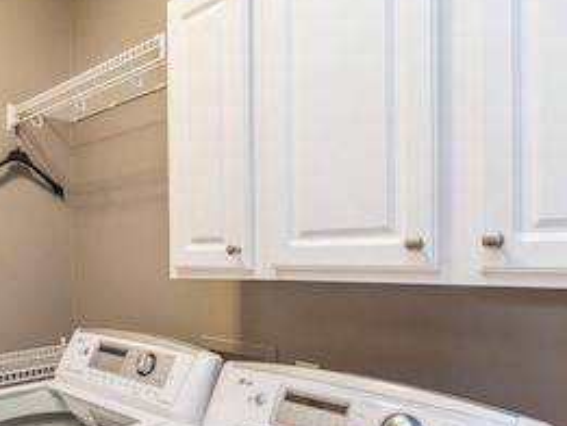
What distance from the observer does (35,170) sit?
78.9 inches

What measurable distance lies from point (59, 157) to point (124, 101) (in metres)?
0.55

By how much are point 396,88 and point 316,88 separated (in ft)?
0.54

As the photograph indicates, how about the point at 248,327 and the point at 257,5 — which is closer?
the point at 257,5

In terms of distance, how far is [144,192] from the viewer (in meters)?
1.91

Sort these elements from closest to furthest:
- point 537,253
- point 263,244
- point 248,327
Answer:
point 537,253 < point 263,244 < point 248,327

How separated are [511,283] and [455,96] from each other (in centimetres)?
32

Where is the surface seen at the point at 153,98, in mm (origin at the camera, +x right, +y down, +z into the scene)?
(-517, -441, 1889)

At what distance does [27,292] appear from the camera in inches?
76.4

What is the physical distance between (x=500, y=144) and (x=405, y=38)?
26 centimetres

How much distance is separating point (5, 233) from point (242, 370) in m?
1.26

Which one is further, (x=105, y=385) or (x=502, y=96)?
(x=105, y=385)

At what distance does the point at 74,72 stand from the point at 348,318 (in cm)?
164

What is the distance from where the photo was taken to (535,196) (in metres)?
0.94

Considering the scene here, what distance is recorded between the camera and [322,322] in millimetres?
1538

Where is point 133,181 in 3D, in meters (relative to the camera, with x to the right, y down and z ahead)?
(-0.61, -0.13, 1.94)

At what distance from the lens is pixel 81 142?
213 centimetres

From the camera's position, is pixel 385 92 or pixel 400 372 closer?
pixel 385 92

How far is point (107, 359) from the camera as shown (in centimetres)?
144

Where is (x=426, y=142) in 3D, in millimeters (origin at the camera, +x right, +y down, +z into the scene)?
(221, -123, 1018)

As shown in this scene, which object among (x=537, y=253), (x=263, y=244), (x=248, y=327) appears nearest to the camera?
(x=537, y=253)

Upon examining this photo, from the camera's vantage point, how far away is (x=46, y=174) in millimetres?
2057

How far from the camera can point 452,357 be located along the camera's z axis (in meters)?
1.36
